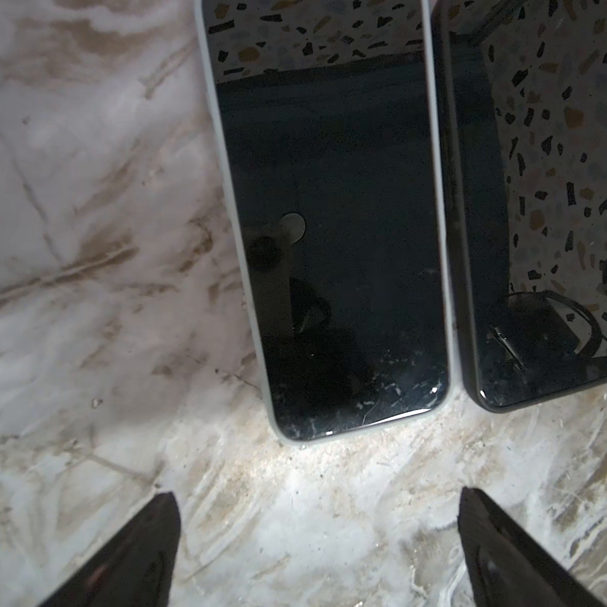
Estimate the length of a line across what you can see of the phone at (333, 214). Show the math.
Actual size ≈ 7.4 cm
Opposite edges: (232, 222), (443, 207)
Apparent size = √((443 - 232)² + (222 - 207)²) = 212 px
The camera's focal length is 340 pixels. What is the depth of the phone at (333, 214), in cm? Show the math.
Distance = focal length · actual size / apparent size = 340 · 7.4 / 212 = 11.9 cm
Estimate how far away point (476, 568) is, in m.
0.08
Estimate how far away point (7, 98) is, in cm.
10.6
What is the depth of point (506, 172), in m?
0.12
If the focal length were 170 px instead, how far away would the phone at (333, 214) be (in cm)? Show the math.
Distance = focal length · actual size / apparent size = 170 · 7.4 / 212 = 5.9 cm
